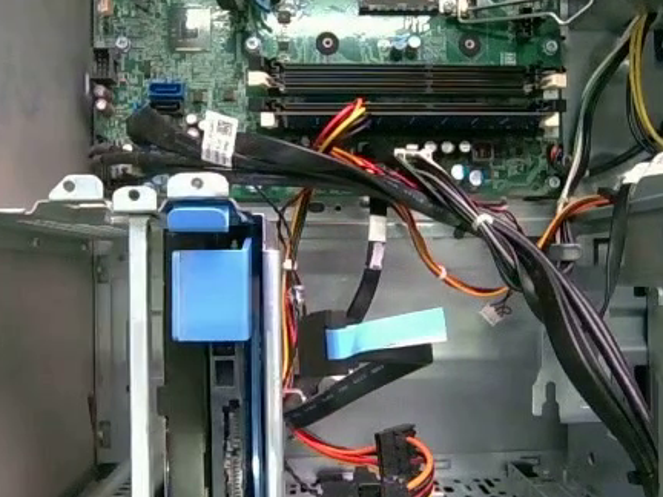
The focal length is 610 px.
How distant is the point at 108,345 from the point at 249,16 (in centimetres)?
18.7

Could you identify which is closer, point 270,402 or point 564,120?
point 270,402

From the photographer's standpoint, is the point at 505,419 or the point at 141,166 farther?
the point at 505,419

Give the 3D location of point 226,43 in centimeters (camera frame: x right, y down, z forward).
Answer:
(-5.4, -10.5, 31.6)

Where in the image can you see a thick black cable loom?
(534, 276)

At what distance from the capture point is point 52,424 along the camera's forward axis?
255 mm

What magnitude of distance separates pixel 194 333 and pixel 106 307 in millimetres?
169

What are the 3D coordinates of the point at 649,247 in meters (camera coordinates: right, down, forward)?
(0.127, 0.000, 0.242)

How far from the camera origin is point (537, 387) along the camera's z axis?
27.5cm

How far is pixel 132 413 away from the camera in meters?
0.173

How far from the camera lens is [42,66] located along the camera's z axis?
251mm

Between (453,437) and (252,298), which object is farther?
(453,437)

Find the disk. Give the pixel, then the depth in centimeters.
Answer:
[229,460], 17.7 centimeters

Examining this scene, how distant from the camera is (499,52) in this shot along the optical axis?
32.3cm

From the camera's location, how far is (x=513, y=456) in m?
0.332

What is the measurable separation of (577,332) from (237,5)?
0.206 meters

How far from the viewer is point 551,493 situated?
300 millimetres

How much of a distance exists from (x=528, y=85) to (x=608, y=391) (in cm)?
17.3

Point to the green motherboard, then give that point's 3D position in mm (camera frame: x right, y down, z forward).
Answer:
[350, 34], at (10, -111, 319)

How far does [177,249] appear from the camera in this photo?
6.90 inches
